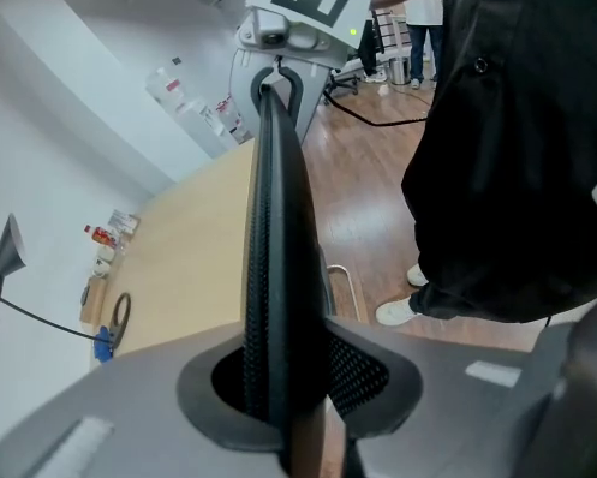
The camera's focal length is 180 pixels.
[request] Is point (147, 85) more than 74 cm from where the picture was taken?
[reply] yes
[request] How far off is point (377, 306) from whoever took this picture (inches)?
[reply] 35.2
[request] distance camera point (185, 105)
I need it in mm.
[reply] 1290
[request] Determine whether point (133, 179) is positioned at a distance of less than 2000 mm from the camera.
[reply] yes
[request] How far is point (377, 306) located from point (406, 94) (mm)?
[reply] 2149
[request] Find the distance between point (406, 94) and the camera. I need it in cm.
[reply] 145.3
